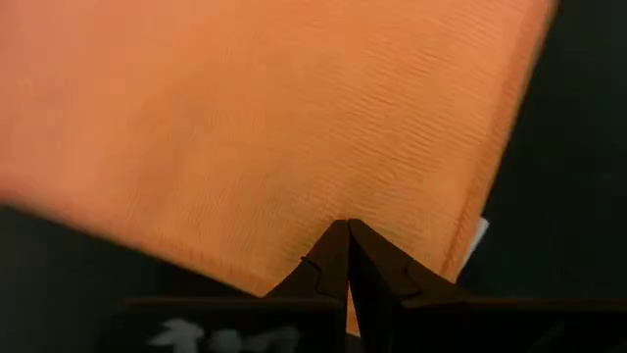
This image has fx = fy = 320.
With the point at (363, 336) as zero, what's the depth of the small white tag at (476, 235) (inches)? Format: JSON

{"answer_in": 1.0}

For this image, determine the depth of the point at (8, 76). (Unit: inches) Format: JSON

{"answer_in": 4.2}

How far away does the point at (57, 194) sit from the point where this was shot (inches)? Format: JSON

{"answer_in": 4.2}

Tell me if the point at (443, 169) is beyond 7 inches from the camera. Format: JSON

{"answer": false}

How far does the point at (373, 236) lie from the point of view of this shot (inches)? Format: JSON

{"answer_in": 3.5}

